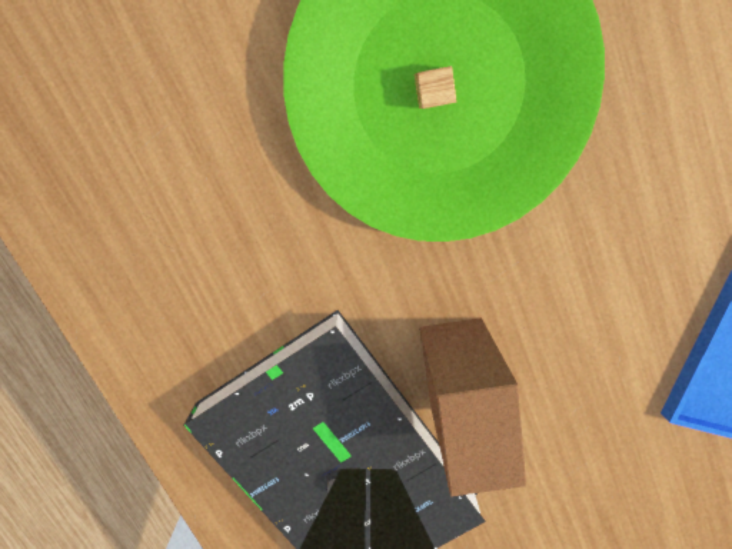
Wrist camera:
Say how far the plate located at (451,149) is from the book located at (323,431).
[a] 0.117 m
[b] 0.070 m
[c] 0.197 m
c
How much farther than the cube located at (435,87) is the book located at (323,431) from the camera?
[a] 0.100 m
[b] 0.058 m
b
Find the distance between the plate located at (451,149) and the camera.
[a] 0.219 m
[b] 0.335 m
b
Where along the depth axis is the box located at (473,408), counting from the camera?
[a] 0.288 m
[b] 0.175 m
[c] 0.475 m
a
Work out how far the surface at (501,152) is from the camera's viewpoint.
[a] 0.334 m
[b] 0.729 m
a
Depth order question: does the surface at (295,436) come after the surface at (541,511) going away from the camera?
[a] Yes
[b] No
b
